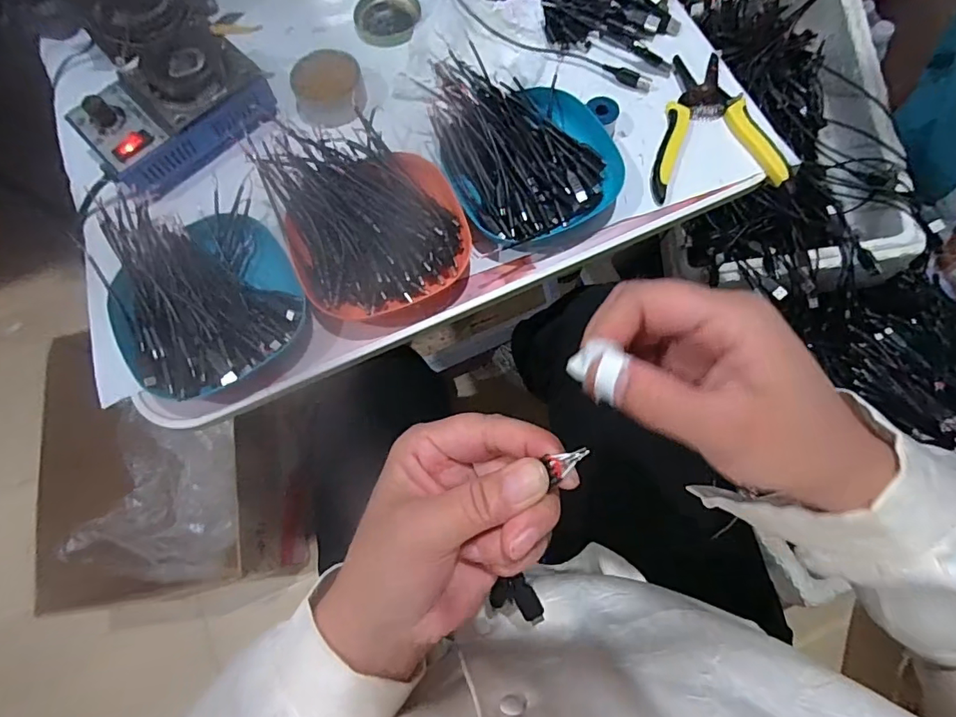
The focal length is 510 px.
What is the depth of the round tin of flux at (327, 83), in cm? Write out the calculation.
Edges: (327, 49), (327, 127)
Actual size: about 7.2 cm
Size in the image = 127 - 49 = 78 px
Depth = focal length * actual size / size in the image = 510 * 7.2 / 78 = 47.1 cm
